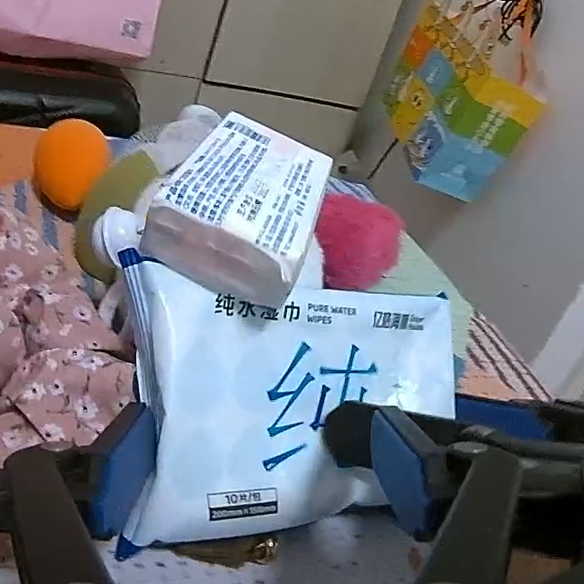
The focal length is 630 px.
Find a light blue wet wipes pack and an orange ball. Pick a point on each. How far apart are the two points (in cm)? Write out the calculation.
Light blue wet wipes pack: pixel (239, 381), depth ≈ 16.7 cm
Orange ball: pixel (72, 155), depth ≈ 28.9 cm
Difference across the image ≈ 12.0 cm
Depth difference = 28.9 − 16.7 = 12.2 cm
Total distance = √(difference across the image² + depth difference²) = √(12.0² + 12.2²) = 17.1 cm
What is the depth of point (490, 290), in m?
0.877
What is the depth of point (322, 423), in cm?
17.3
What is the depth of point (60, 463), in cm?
10.3
